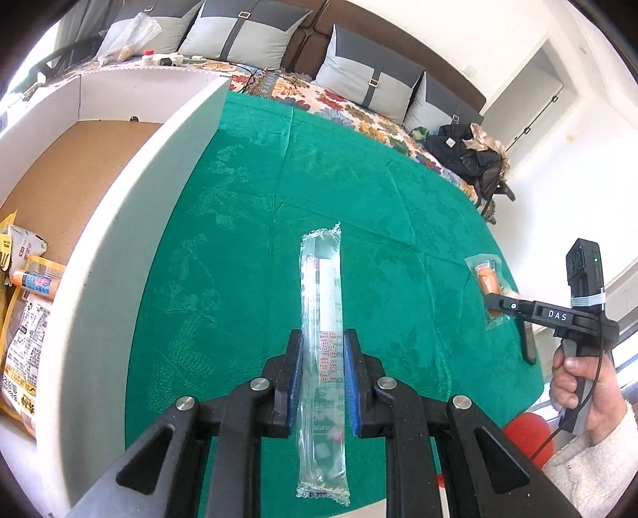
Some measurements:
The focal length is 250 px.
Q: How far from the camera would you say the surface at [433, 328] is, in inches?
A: 11.8
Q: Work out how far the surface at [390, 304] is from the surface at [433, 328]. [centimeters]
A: 7.6
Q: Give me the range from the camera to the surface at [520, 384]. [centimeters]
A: 33.8
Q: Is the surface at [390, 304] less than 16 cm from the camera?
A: nope
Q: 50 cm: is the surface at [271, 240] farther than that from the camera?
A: nope
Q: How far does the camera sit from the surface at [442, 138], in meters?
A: 1.110
